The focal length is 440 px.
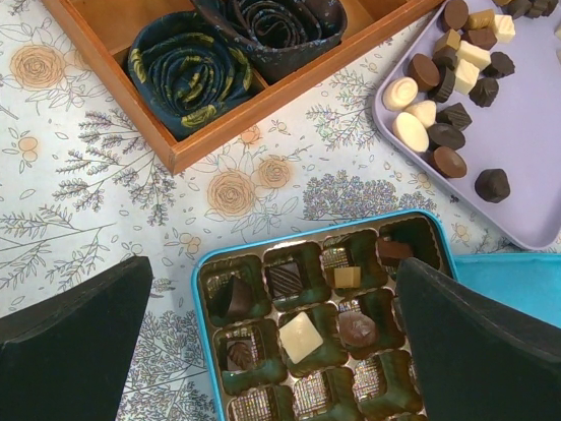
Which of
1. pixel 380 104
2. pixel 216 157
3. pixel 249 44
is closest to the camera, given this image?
pixel 249 44

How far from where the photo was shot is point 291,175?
37.0 centimetres

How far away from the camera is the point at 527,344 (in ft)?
0.247

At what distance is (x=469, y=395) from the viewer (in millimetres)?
94

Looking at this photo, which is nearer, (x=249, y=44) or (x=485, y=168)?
(x=249, y=44)

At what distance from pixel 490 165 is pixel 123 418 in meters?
0.384

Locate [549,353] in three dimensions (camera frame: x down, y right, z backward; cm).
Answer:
(2.3, 4.3, -6.9)

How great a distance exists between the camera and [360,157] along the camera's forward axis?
391 mm

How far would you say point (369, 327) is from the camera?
31.9 cm

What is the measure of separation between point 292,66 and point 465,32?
0.769 ft

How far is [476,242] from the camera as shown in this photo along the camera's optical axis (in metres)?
0.401

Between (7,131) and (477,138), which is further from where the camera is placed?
(477,138)

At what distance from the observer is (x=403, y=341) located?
0.320 m

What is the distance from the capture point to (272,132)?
1.233ft

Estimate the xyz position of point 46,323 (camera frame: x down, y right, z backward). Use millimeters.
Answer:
(22, -46, -86)

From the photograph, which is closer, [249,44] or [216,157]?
[249,44]

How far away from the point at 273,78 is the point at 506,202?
0.254m

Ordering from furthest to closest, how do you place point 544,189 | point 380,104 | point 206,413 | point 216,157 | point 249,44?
point 544,189, point 380,104, point 216,157, point 206,413, point 249,44

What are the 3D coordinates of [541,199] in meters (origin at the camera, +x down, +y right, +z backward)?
(-0.011, 0.257, -0.428)

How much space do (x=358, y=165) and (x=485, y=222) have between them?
0.442 feet

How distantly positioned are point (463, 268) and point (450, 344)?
309 mm

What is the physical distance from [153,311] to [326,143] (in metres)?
0.200

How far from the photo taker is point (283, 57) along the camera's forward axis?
0.995 feet
